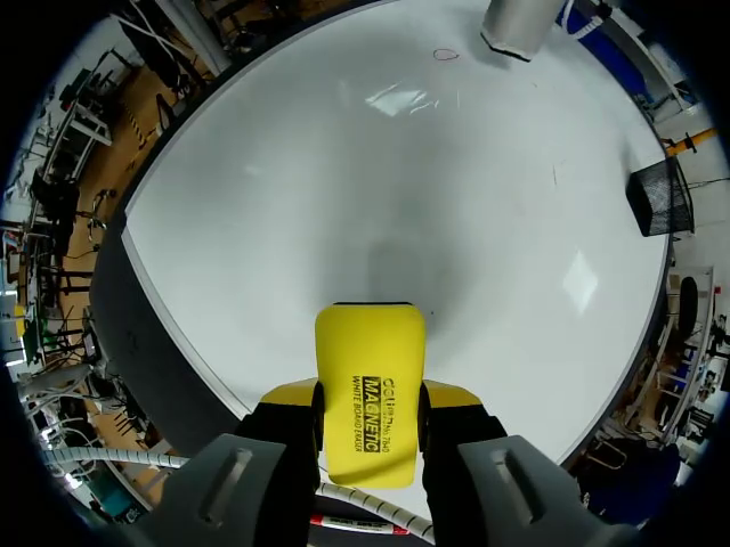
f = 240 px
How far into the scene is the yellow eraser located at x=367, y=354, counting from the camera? The depth is 4.0 inches.
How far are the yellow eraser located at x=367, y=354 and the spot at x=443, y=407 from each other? Straight line: 1.6 inches.
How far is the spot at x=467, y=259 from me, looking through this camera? Looks like 6.2 inches.
